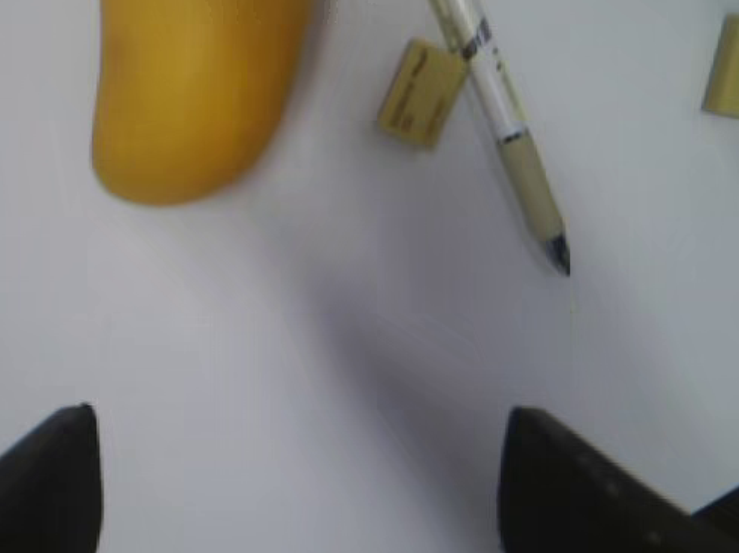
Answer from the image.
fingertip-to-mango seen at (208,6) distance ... 13.7 centimeters
